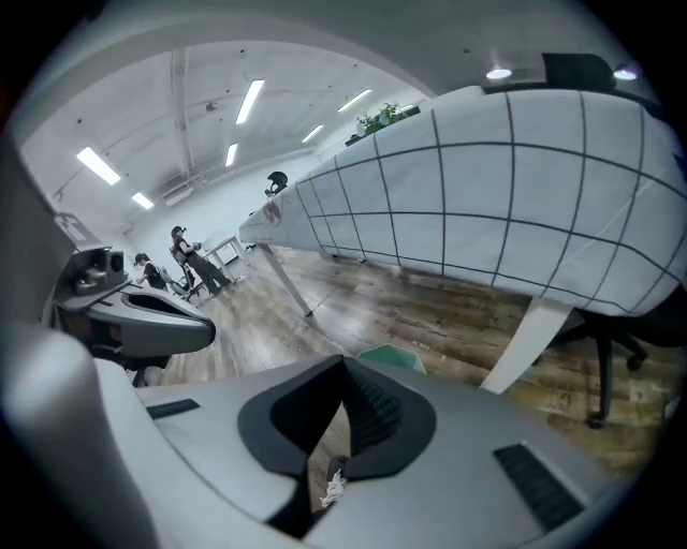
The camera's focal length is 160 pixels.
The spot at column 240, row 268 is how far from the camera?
I'd estimate 3.41 m.
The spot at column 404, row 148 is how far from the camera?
I'd estimate 0.13 m.
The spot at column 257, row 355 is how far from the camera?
I'd estimate 0.97 m.
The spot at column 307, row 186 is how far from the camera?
I'd estimate 0.26 m.
